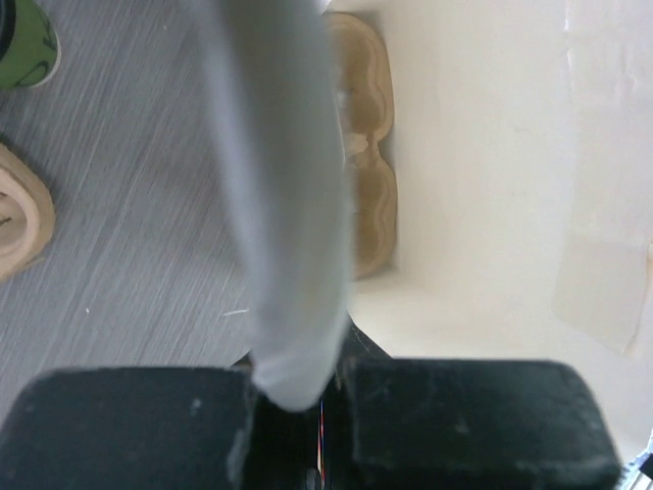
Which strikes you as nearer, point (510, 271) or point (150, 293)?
point (510, 271)

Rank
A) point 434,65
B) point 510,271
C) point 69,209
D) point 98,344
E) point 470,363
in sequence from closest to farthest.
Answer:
point 470,363 < point 510,271 < point 434,65 < point 69,209 < point 98,344

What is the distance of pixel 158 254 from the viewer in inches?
13.59

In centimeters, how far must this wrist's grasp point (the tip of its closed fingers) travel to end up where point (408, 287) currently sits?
17.1

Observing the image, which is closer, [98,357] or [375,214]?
[375,214]

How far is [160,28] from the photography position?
1.010 ft

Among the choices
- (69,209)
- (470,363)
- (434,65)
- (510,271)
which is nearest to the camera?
(470,363)

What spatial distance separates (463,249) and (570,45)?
12.6 centimetres

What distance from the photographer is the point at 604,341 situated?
0.539ft

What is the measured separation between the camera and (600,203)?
17.2cm

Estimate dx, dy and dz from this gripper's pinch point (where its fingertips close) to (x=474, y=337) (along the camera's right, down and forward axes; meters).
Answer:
(0.089, 0.034, 0.082)

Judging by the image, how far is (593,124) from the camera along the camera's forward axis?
0.171 m

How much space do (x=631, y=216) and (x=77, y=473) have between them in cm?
19.4

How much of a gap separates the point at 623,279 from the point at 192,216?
302 mm

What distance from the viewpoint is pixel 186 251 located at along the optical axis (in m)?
0.350

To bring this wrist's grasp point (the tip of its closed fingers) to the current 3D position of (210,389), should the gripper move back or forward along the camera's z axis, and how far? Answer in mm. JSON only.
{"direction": "back", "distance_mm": 116}

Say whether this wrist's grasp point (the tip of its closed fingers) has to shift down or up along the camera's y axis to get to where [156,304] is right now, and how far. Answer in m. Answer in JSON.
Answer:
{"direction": "down", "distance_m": 0.033}

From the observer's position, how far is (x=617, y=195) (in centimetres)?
16.4

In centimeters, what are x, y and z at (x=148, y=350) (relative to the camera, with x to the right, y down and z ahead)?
(-16.2, 9.4, 36.1)

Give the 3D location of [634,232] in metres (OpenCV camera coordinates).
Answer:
(0.122, -0.006, 0.157)

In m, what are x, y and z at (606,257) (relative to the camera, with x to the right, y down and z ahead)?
(0.118, 0.004, 0.168)

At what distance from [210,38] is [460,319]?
28.4 cm

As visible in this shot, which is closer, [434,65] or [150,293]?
[434,65]

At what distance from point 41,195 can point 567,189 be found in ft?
1.040

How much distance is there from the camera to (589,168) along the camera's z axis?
0.176m

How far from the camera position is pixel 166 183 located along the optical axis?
13.14 inches

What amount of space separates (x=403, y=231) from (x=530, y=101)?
13.9 centimetres
